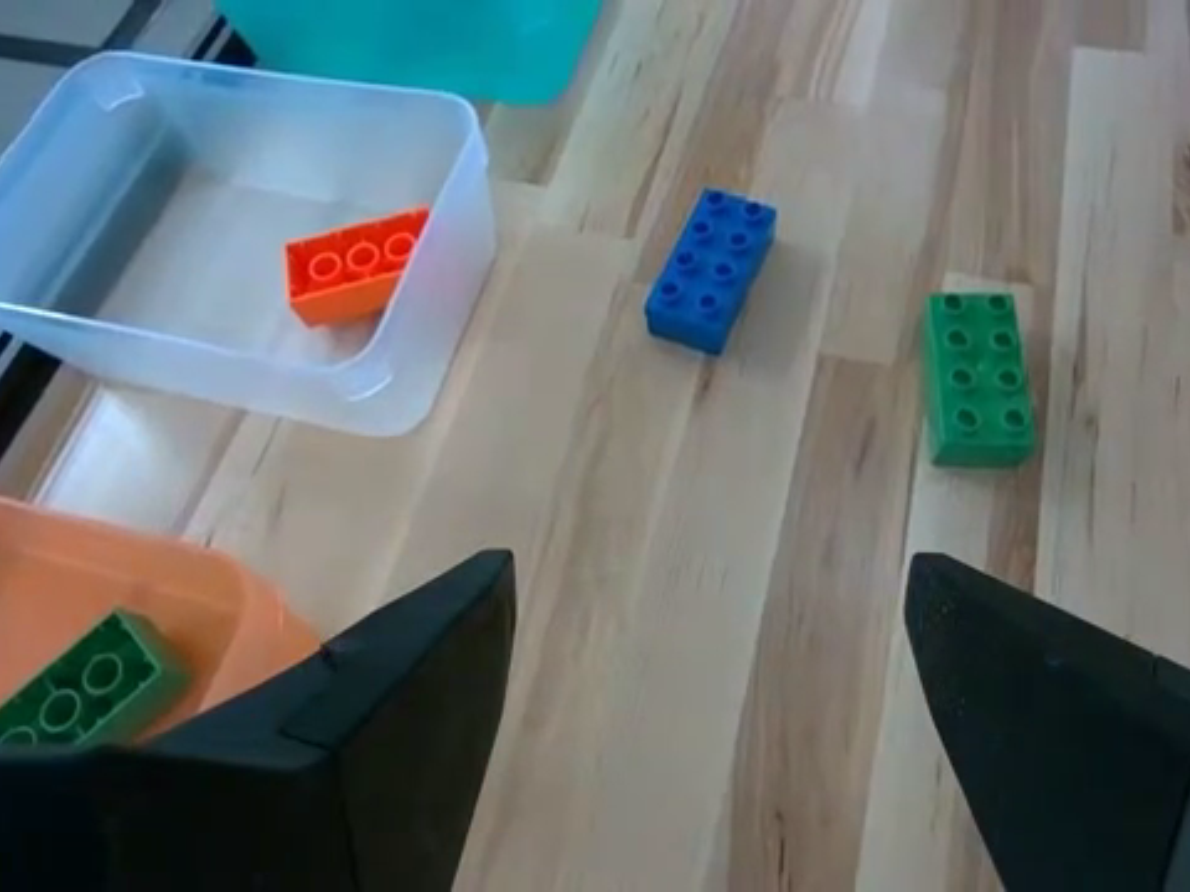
**Suppose the gripper picks items starting from the bottom of the frame and working up. Which of the blue block seen at (x=727, y=236) or the green block seen at (x=975, y=370) does it pick second?**
the blue block

**Which has fewer pixel columns between it and the image's left edge: the blue block seen at (x=727, y=236) or the orange block seen at (x=345, y=261)?**
the orange block

**Does moving the green block seen at (x=975, y=370) to the image centre require decreasing its x-coordinate?**
yes

**Listing them right to left as the camera sees them, which should I name first, the green block seen at (x=975, y=370) or the blue block seen at (x=727, y=236)?**
the green block

**Would shoving the orange block seen at (x=345, y=261) rightward bring it closer to the middle of the picture?**
yes

